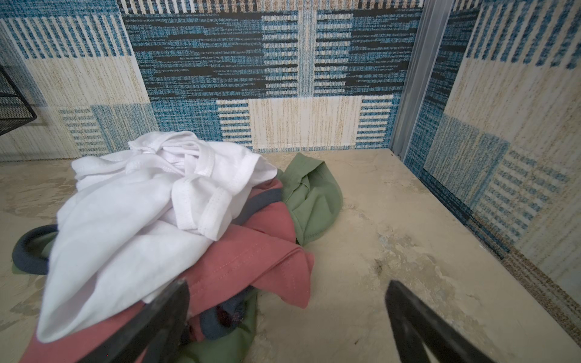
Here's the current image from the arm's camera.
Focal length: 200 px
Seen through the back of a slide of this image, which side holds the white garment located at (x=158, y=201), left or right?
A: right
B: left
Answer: A
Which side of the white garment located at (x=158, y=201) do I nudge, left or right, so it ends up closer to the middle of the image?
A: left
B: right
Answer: A
